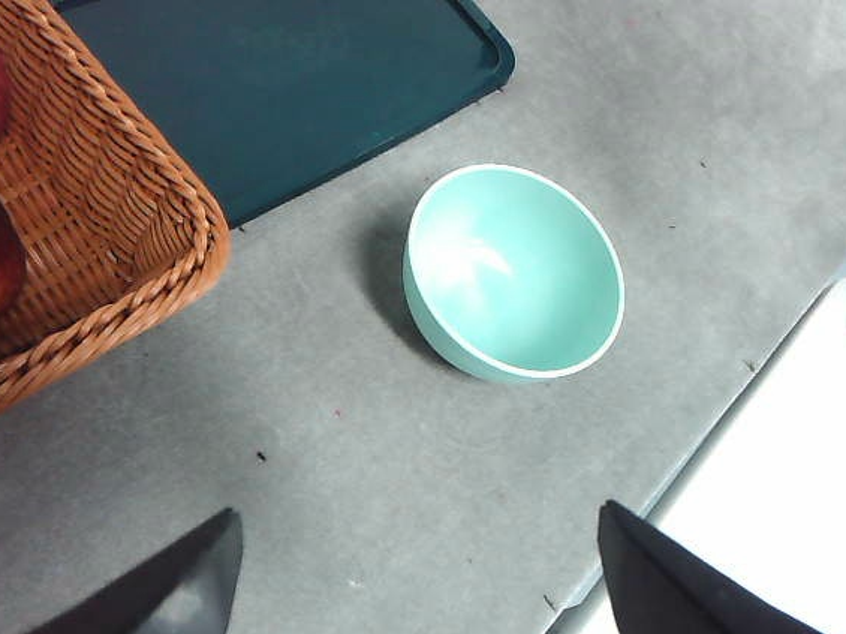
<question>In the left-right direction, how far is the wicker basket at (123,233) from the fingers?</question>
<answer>Left by 13.7 cm</answer>
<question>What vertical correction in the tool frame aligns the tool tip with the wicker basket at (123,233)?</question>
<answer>Up by 1.7 cm</answer>
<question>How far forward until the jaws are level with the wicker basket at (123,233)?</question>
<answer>About 20.6 cm</answer>
